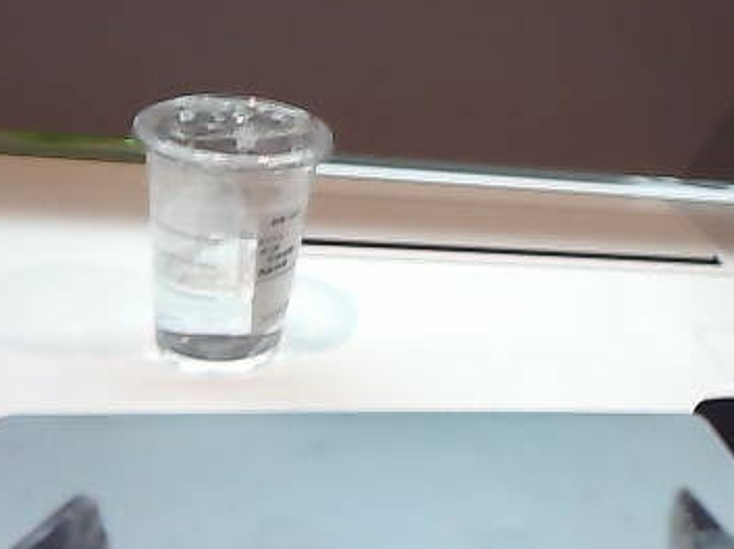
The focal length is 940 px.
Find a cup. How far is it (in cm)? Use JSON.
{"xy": [233, 159], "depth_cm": 44.1}
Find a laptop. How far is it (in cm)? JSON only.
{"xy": [233, 529], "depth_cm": 35.4}
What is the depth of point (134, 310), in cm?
52.8
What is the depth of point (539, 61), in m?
0.767
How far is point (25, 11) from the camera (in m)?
0.683
